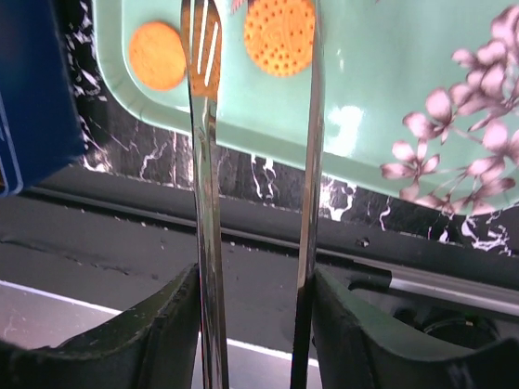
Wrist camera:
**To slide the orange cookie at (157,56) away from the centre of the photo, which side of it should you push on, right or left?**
right

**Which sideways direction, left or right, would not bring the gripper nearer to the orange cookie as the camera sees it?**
right

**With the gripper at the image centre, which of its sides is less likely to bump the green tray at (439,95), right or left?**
left

